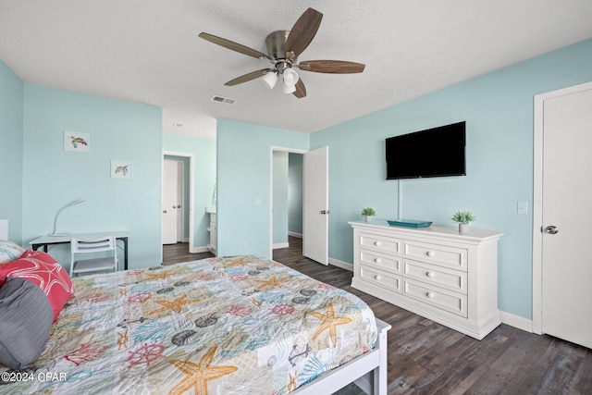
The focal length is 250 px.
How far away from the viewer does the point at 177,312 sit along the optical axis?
1.36 meters

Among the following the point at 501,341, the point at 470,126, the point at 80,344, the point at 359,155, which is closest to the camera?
the point at 80,344

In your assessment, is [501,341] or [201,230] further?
[201,230]

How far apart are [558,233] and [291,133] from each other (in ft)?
12.7

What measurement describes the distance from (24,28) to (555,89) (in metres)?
4.34

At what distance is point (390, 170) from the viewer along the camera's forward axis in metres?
3.46

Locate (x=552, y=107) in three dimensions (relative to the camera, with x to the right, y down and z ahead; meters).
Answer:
(2.25, -0.79, 2.20)

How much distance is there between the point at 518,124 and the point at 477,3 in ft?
4.41

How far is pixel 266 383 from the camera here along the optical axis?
1.05m

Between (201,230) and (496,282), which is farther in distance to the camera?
(201,230)

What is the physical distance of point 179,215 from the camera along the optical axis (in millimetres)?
6398

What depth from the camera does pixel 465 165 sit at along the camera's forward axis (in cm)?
271

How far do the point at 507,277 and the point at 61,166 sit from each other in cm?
510

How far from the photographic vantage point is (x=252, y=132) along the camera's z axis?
4.39m

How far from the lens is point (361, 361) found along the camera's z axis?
4.36 ft

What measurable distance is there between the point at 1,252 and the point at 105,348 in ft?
3.78

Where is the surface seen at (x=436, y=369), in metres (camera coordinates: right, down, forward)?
(1.03, 1.26, 1.84)

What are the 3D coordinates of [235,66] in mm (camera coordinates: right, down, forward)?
(-584, -1267, 2412)

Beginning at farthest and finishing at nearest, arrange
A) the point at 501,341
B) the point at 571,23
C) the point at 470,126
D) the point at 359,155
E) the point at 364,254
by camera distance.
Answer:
the point at 359,155 → the point at 364,254 → the point at 470,126 → the point at 501,341 → the point at 571,23

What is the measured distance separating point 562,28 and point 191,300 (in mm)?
3258

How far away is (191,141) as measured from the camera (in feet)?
17.6

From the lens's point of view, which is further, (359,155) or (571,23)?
(359,155)

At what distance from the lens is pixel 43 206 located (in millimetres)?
2947
